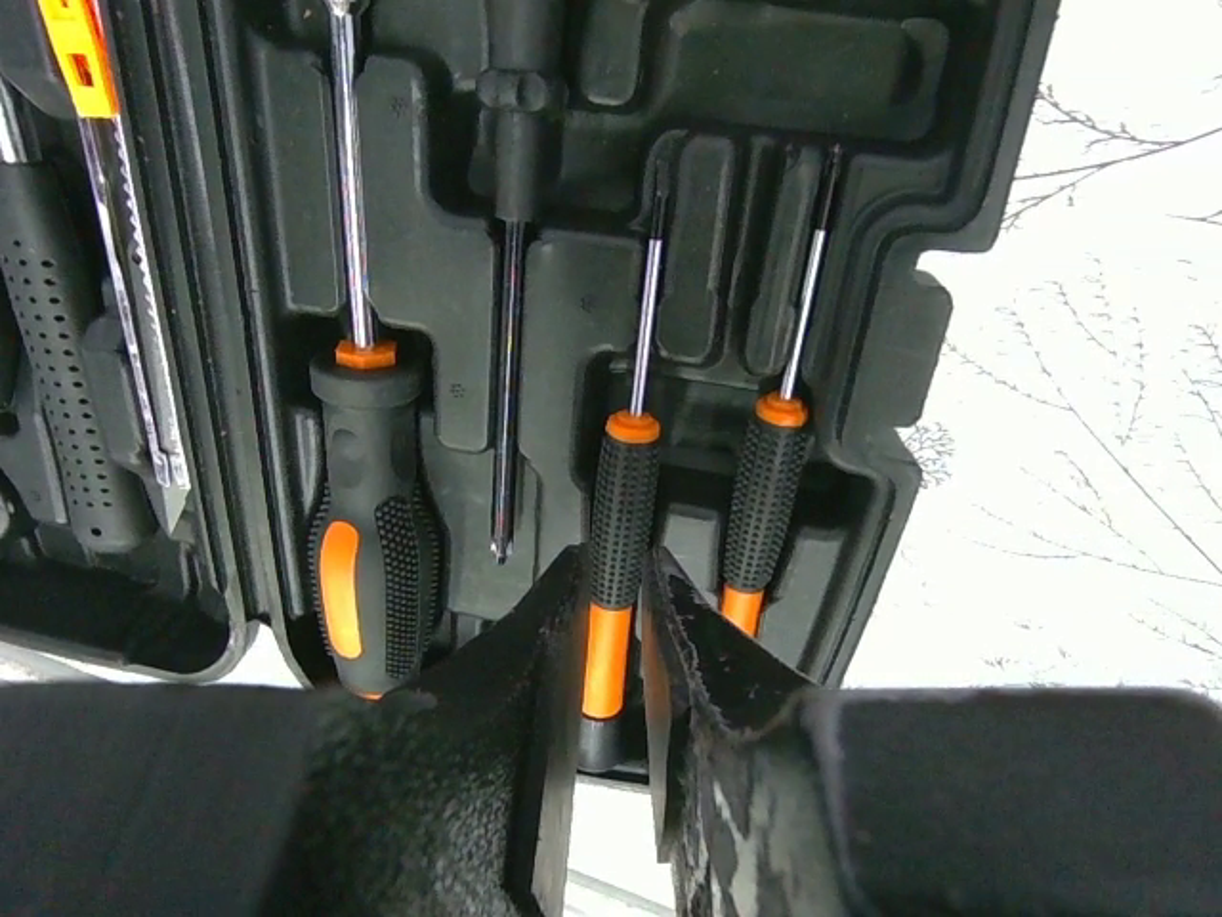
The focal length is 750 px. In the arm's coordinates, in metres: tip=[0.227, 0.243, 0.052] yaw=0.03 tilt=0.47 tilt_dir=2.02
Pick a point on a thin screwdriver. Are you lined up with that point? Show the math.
Thin screwdriver: at (774, 447)
Spot straight below the gripper: (629, 523)
Offset right in the picture: about 0.029 m
Offset up in the picture: about 0.018 m
Picture right, in the arm's axes = (cos(yaw), sin(yaw)) = (cos(0.03), sin(0.03)) = (1.000, 0.030)
Picture up, in the arm's axes = (-sin(yaw), cos(yaw)) = (-0.030, 1.000)
Move = offset right * picture right + offset up * picture up = 0.029 * (1.000, 0.030) + 0.018 * (-0.030, 1.000) = (0.028, 0.019) m
New position = tip + move = (0.227, 0.243) + (0.028, 0.019) = (0.255, 0.262) m
Distance to move = sqrt(0.028^2 + 0.019^2) = 0.034 m
Lined up (within 0.02 m)? 0.034 >= 0.02, so no
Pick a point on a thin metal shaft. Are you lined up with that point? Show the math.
Thin metal shaft: at (829, 180)
Spot straight below the gripper: (629, 523)
Offset right in the picture: about 0.034 m
Offset up in the picture: about 0.070 m
Picture right, in the arm's axes = (cos(yaw), sin(yaw)) = (cos(0.03), sin(0.03)) = (1.000, 0.030)
Picture up, in the arm's axes = (-sin(yaw), cos(yaw)) = (-0.030, 1.000)
Move = offset right * picture right + offset up * picture up = 0.034 * (1.000, 0.030) + 0.070 * (-0.030, 1.000) = (0.032, 0.071) m
New position = tip + move = (0.227, 0.243) + (0.032, 0.071) = (0.259, 0.314) m
Distance to move = sqrt(0.032^2 + 0.071^2) = 0.078 m
Lined up (within 0.02 m)? 0.078 >= 0.02, so no
